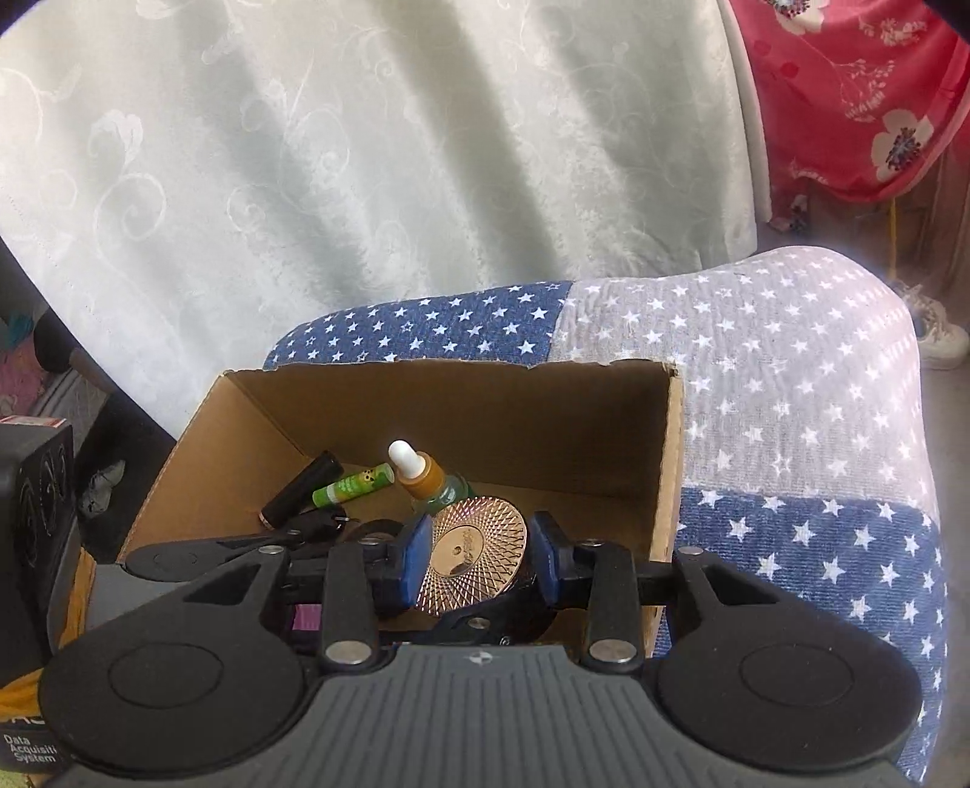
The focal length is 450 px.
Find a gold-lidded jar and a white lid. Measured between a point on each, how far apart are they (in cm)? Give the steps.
Gold-lidded jar: at (479, 537), depth ≈ 14.7 cm
White lid: at (409, 464), depth ≈ 20.7 cm
Gap in the image plane ≈ 3.7 cm
Depth gap = 20.7 - 14.7 = 6.0 cm
Straight-line distance = √(gap in the image plane² + depth gap²) = √(3.7² + 6.0²) = 7.0 cm
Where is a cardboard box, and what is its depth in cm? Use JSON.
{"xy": [581, 441], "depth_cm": 21.7}
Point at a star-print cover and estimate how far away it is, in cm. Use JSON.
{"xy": [810, 480], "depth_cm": 21.0}
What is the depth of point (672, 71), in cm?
59.5
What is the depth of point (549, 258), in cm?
89.7
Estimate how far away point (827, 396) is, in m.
0.232
